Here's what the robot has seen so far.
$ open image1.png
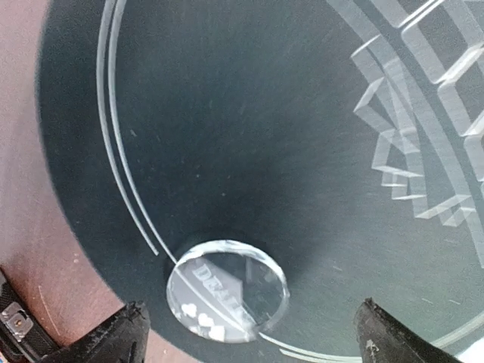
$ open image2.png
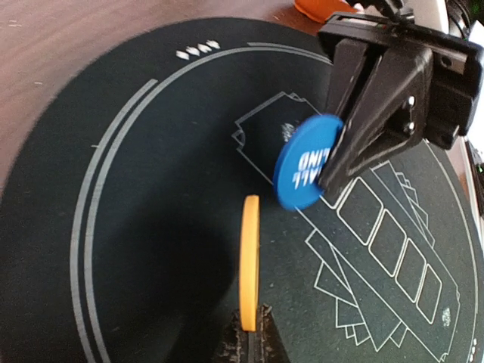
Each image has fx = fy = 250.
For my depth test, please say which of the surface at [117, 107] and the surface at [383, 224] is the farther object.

the surface at [383, 224]

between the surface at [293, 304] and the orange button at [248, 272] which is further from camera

the surface at [293, 304]

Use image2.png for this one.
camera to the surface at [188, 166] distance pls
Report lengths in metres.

0.130 meters

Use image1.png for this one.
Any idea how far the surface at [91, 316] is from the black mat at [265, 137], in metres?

0.169 meters

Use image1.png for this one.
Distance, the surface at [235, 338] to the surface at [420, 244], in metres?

0.121 meters

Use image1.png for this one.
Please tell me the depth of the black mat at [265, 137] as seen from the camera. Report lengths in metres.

0.107 meters

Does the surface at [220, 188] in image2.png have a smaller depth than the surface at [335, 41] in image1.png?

no

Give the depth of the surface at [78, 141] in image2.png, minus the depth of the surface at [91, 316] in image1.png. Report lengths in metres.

-0.032 meters

